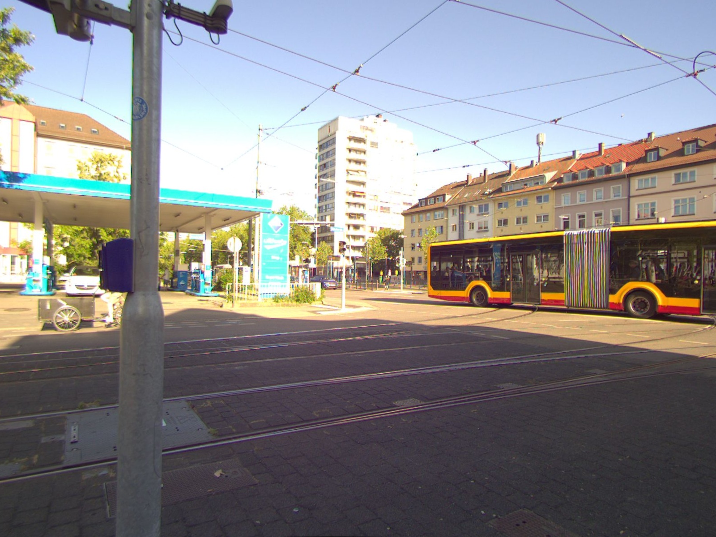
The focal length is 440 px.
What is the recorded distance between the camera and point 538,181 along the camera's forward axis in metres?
67.5

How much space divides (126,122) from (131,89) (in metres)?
0.12

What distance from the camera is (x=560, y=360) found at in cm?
732

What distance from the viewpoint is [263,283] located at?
767 inches

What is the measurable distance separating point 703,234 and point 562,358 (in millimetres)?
10966

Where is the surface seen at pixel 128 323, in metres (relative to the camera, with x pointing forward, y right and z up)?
(11.80, -6.33, -1.47)

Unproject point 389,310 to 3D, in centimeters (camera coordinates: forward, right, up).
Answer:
(1680, 118, -154)

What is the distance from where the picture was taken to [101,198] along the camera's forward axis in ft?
69.7

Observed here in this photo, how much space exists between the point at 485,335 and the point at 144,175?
941 cm

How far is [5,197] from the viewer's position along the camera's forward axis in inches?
839

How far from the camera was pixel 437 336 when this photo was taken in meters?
9.68

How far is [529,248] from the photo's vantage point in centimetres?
1949

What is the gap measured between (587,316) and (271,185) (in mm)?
21618

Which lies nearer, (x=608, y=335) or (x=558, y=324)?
(x=608, y=335)

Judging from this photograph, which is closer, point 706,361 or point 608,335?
point 706,361

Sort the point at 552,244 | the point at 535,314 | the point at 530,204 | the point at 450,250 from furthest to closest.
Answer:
the point at 530,204 > the point at 450,250 > the point at 552,244 > the point at 535,314

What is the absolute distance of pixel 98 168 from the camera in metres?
49.9

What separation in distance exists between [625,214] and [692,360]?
2247 inches

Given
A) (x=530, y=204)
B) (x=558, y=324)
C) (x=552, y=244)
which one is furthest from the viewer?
(x=530, y=204)

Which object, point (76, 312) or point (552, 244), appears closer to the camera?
point (76, 312)

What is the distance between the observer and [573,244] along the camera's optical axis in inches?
710

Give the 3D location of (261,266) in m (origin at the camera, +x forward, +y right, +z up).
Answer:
(19.47, -4.34, 0.08)

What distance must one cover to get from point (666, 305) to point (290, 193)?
24.3 meters
